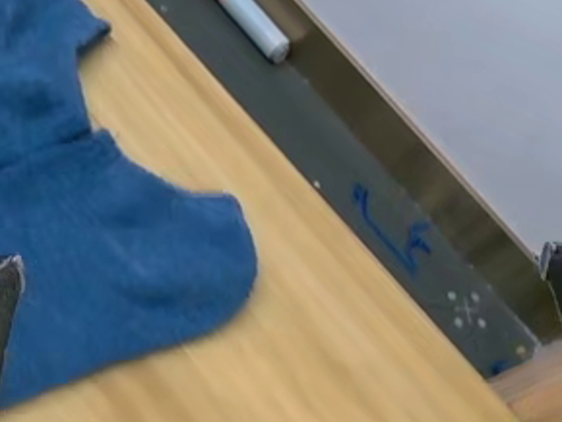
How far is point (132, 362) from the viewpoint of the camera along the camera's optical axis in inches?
10.11

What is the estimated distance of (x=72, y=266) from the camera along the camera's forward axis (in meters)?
0.26

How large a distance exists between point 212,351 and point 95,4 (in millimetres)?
163

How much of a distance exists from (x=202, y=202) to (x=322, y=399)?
0.280ft

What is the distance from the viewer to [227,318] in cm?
27.5

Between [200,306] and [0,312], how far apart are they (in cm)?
17.7

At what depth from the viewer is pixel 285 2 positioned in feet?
4.07

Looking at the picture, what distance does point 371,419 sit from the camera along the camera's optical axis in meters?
0.28

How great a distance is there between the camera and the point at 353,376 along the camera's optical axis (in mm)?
289

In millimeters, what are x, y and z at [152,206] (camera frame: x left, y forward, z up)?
(48, 280, 2)

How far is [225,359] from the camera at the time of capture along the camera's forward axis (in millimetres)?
271

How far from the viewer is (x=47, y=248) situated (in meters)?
0.26

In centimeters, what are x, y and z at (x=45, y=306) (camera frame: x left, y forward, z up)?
(7.8, 24.7, -3.2)

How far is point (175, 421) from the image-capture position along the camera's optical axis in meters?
0.25

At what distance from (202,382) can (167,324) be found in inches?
0.93

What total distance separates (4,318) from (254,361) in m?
0.19

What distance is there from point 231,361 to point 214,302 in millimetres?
22

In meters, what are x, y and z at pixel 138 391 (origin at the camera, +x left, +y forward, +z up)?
(0.048, 0.253, -0.060)
